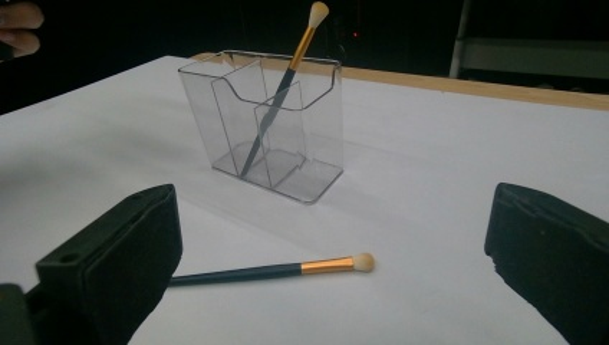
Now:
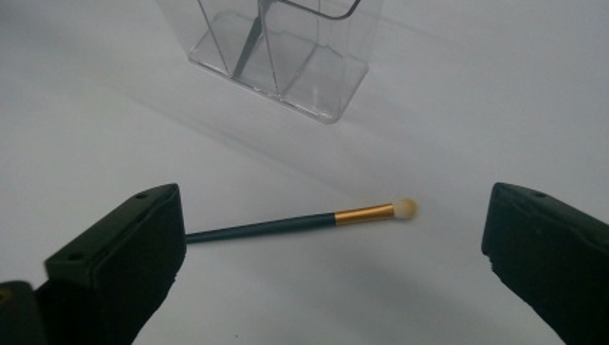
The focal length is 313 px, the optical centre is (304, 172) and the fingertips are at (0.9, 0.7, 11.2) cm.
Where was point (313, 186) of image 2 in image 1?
[288, 247]
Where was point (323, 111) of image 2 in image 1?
[305, 196]
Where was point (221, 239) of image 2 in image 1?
[203, 283]
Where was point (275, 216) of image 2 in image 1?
[251, 268]
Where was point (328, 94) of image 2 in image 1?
[309, 186]
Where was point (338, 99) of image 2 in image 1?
[316, 189]
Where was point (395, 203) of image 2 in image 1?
[354, 255]
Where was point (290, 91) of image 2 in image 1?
[281, 185]
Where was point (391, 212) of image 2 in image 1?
[351, 264]
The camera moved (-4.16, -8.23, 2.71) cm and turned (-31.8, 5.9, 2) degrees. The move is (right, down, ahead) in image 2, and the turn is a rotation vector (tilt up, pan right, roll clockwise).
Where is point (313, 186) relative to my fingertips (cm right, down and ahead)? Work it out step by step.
In image 1: (288, 247)
Lens distortion: small
Corrected for the turn = (288, 247) rotated by (31.8, -5.9, -2) degrees = (253, 69)
Parallax in y = 69 - 186 = -117 px
Pixels from centre = 69 - 172 = -103 px
Depth = (focal length * move down - pixels from centre * move ahead) / parallax = (313 * (-8.23) - (-103) * 2.71) / (-117) = (-2575.99 - (-279.13)) / (-117) = -2296.86 / (-117) = 19.6 cm
Right of the camera = (x - centre x) * depth / focal length = (313 - 304) * 19.6 / 313 = 0.6 cm
Down from the camera = (y - centre y) * depth / focal length = (186 - 172) * 19.6 / 313 = 0.9 cm
From the fingertips = (right, down, depth) - fingertips = (0.6, 0.9, 19.6) - (0.9, 0.7, 11.2) = (-0.3, 0.2, 8.4) cm
Between the fingers? no
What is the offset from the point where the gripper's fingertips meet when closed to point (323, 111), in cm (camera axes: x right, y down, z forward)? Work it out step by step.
In image 1: (305, 196)
Lens distortion: small
Corrected for the turn = (305, 196) rotated by (31.8, -5.9, -2) degrees = (267, 10)
Parallax in y = 10 - 111 = -101 px
Pixels from centre = 10 - 172 = -162 px
Depth = (focal length * move down - pixels from centre * move ahead) / parallax = (313 * (-8.23) - (-162) * 2.71) / (-101) = (-2575.99 - (-439.02)) / (-101) = -2136.97 / (-101) = 21.2 cm
Right of the camera = (x - centre x) * depth / focal length = (323 - 304) * 21.2 / 313 = 1.3 cm
Down from the camera = (y - centre y) * depth / focal length = (111 - 172) * 21.2 / 313 = -4.1 cm
From the fingertips = (right, down, depth) - fingertips = (1.3, -4.1, 21.2) - (0.9, 0.7, 11.2) = (0.4, -4.8, 10.0) cm
Between the fingers? no
